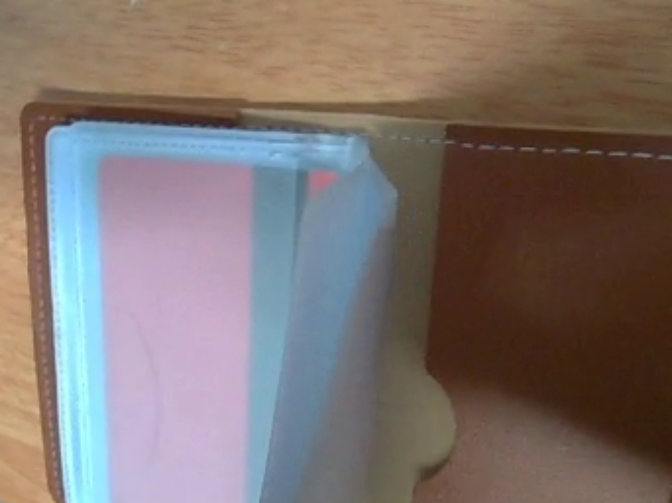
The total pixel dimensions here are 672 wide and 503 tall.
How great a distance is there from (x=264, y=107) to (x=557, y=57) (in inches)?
2.04

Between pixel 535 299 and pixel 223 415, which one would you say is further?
pixel 223 415

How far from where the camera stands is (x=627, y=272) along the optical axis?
4.70 inches

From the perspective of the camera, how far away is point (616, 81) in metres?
0.123

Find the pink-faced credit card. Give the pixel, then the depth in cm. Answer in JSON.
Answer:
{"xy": [173, 348], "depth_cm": 15.5}

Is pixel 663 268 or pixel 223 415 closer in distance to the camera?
pixel 663 268

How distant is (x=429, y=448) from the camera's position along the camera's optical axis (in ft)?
0.455

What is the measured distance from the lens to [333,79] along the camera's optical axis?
14.2 centimetres

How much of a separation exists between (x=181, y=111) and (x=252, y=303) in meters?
0.043

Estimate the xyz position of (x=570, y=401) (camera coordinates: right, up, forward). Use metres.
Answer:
(0.036, -0.024, 0.127)

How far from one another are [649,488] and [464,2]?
8.1 centimetres

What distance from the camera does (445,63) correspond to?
0.133 metres

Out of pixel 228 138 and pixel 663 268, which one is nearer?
pixel 663 268

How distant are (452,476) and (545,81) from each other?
0.067 metres

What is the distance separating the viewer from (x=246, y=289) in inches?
5.72

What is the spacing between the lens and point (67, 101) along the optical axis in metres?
0.169

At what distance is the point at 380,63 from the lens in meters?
0.138

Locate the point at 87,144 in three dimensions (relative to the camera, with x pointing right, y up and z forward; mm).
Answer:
(-51, 22, 155)
